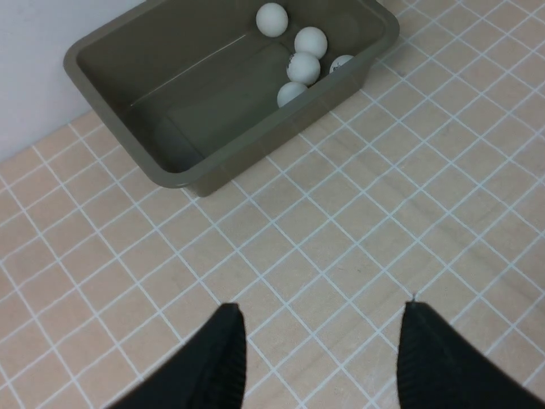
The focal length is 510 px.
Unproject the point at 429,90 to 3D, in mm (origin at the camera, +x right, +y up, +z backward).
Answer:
(186, 135, -600)

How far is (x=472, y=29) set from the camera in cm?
63.7

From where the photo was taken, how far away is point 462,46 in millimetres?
626

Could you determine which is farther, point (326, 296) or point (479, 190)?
point (479, 190)

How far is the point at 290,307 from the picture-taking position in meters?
0.494

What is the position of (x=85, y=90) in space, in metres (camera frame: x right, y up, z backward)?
(-0.187, 0.115, -0.536)

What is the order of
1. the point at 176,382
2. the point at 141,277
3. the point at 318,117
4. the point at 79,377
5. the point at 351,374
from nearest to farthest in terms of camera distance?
the point at 176,382 → the point at 351,374 → the point at 79,377 → the point at 141,277 → the point at 318,117

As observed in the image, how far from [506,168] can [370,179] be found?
0.146 metres

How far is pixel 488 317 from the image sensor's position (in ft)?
1.531

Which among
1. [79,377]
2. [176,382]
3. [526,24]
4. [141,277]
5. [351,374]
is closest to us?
[176,382]

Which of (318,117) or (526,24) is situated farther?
(526,24)

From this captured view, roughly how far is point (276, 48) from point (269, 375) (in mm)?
401

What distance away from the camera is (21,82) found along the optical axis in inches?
22.56

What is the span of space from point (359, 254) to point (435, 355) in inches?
16.91

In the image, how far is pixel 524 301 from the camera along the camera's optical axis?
46.9 cm

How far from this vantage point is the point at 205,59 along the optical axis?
2.160 feet

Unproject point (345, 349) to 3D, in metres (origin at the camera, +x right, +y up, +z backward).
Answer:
(0.067, -0.134, -0.469)

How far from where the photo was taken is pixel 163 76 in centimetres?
64.2

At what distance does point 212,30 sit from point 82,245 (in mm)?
299

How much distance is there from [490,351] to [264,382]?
206 millimetres

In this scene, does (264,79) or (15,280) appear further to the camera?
(264,79)

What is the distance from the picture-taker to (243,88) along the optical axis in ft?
2.068

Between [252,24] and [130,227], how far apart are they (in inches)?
12.11
